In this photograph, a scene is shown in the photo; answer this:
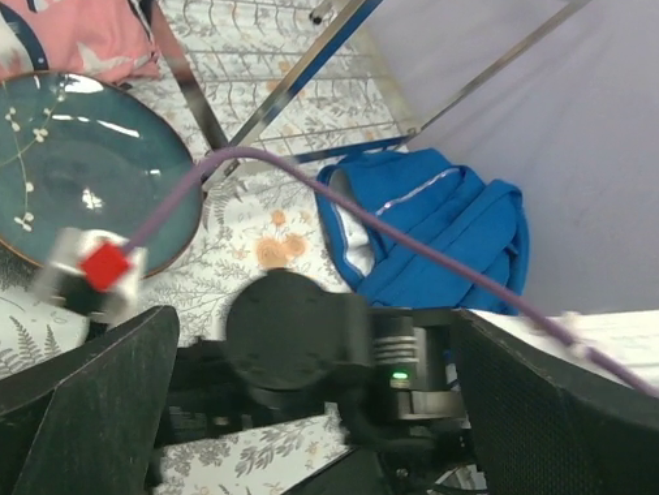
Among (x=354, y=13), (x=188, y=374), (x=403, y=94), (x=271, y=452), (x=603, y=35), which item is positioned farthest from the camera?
(x=403, y=94)

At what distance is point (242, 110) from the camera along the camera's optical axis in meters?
0.667

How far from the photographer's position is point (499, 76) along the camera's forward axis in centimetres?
80.0

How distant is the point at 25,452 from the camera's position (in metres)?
0.072

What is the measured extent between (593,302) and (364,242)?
36.7 centimetres

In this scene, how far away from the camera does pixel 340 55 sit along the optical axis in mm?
869

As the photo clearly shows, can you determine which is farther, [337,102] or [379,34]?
[379,34]

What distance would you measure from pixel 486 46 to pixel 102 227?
638 millimetres

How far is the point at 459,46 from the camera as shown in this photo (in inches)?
32.76

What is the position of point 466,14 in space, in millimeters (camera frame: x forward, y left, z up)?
(813, -216, 365)

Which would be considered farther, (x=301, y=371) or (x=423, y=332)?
(x=423, y=332)

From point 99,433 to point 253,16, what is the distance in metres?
0.768

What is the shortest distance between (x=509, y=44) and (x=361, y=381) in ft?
2.274

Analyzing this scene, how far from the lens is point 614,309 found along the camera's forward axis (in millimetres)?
740

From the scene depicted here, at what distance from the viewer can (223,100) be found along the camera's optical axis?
0.651 metres

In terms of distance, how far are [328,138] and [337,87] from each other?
0.392 ft

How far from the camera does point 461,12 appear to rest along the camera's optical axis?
2.686 feet

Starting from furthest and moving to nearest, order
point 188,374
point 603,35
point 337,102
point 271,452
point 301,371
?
point 337,102 → point 603,35 → point 271,452 → point 188,374 → point 301,371

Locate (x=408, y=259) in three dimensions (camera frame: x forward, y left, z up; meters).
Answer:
(0.657, -0.100, -0.016)

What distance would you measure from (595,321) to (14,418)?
302mm

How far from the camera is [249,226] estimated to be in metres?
0.596

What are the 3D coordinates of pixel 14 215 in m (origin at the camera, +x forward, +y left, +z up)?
(0.407, 0.257, 0.026)

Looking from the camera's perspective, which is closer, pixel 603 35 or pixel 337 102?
pixel 603 35
